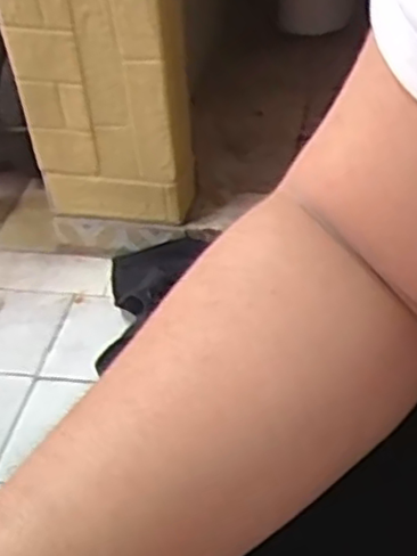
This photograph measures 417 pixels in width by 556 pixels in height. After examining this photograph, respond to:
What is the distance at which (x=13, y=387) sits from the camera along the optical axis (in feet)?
3.723

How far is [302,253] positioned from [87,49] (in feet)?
3.233

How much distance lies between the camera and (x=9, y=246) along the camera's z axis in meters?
1.457

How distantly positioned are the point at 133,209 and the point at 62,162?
0.137 m

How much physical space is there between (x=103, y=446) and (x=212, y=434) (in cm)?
3.5

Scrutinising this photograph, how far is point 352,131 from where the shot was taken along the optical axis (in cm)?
26.1

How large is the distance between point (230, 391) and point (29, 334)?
105.0cm

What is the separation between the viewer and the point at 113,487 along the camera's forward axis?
0.224m

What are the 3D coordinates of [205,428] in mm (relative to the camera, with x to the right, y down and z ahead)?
(-1, 48, 233)

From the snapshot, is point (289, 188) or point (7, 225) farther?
point (7, 225)

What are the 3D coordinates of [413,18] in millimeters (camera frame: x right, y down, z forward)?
(59, -73, 228)

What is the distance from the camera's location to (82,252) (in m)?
1.400

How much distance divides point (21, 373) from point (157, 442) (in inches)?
38.48

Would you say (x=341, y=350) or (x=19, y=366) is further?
(x=19, y=366)

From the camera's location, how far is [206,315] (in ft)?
0.845

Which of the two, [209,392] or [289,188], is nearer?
[209,392]

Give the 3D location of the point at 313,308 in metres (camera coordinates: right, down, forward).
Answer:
(0.036, 0.011, 0.253)

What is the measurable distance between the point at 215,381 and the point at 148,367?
2.5cm

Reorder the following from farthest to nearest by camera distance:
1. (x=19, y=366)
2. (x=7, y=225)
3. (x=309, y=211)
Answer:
(x=7, y=225)
(x=19, y=366)
(x=309, y=211)

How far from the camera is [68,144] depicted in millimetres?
1262

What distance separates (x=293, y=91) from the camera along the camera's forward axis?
1648mm

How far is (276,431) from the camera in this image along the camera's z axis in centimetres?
23.7

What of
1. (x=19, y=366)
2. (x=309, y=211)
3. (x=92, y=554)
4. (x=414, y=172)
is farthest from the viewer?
(x=19, y=366)
